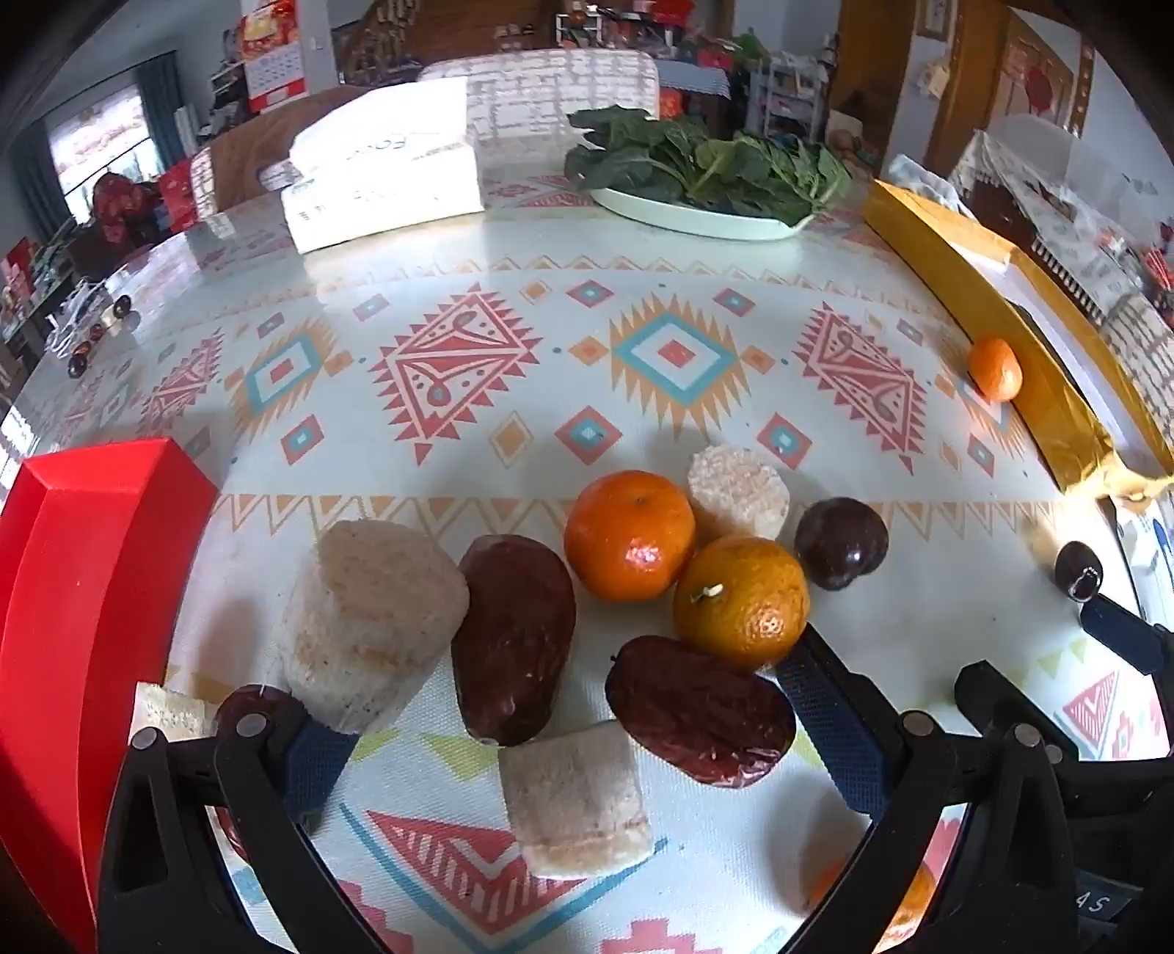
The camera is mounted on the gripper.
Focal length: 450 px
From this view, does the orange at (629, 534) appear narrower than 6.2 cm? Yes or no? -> Yes.
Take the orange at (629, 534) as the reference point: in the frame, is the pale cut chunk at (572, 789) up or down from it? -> Down.
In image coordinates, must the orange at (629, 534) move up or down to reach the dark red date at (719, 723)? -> Down.
